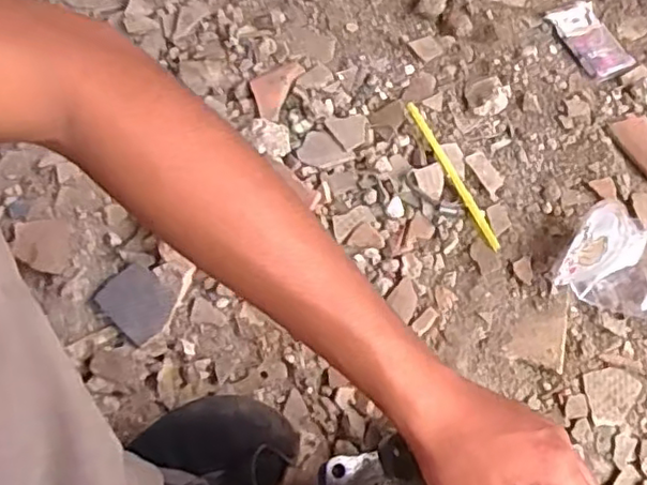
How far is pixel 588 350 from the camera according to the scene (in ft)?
1.93

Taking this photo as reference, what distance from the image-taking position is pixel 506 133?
0.71 metres

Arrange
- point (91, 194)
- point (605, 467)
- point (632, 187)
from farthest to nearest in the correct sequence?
1. point (91, 194)
2. point (632, 187)
3. point (605, 467)

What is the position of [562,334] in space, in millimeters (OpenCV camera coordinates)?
(225, 87, 595)

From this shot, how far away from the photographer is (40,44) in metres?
0.30

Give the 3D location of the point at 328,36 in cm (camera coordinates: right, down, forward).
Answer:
(0.9, -25.6, 80.7)

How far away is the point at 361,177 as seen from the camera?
2.324 feet

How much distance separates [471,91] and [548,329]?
0.939 feet

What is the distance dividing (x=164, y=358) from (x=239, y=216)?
385mm

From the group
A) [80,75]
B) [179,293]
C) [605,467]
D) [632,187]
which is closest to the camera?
[80,75]

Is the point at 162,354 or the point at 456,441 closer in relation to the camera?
the point at 456,441

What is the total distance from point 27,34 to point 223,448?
38.4 centimetres

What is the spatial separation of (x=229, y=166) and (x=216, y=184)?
0.041 feet

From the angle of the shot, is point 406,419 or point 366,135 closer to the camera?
point 406,419

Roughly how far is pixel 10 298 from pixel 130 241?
47.3cm

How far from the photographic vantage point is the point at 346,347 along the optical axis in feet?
1.16

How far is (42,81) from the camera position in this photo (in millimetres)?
295

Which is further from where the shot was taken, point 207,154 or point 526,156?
point 526,156

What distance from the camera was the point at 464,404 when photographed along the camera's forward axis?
368 millimetres

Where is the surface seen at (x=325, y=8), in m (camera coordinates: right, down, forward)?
(0.004, -0.298, 0.822)

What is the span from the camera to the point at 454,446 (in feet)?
1.17

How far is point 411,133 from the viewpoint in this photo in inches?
28.62
